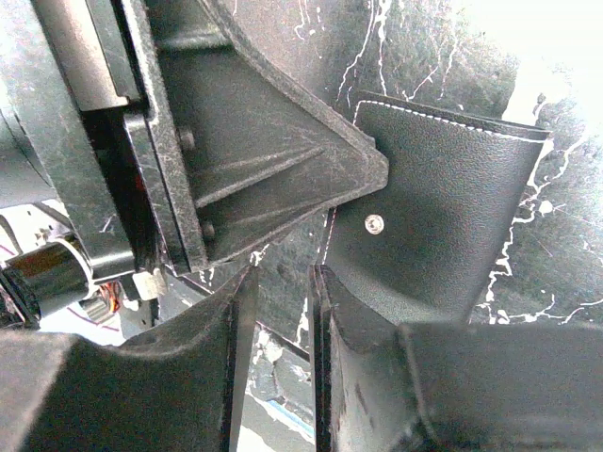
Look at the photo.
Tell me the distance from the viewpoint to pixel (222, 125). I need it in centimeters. 10.4
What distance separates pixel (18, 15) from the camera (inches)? 2.4
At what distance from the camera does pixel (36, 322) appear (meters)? 0.309
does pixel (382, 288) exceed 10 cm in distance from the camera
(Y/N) Y
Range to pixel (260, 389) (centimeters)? 29.1
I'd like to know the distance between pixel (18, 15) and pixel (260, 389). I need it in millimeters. 281
